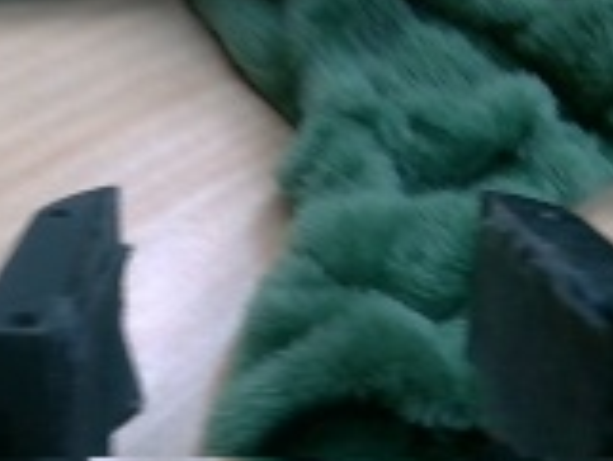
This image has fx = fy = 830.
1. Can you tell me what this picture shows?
Two dark gripper fingers are positioned around a rumpled, fluffy green piece of fabric on a light wood-grain surface.
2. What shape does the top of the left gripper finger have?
Angular, with a slanted top
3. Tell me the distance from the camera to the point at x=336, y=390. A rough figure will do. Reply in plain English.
In this image, the depth of the point at x=336, y=390 is roughly 115 mm.
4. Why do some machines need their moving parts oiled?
Oil reduces friction between moving parts, which limits wear and heat.
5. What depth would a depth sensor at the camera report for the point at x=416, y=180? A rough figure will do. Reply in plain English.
The estimated depth of the point at x=416, y=180 from the camera is 185 mm.
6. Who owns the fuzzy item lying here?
I can't tell who owns it from the photo.
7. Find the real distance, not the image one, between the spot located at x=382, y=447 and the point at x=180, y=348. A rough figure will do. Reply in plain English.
As the crow flies, the spot located at x=382, y=447 to the point at x=180, y=348 is 38 mm.
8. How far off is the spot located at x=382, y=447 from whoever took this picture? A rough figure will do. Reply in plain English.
From the viewpoint of this photo, the spot located at x=382, y=447 is 120 mm away.
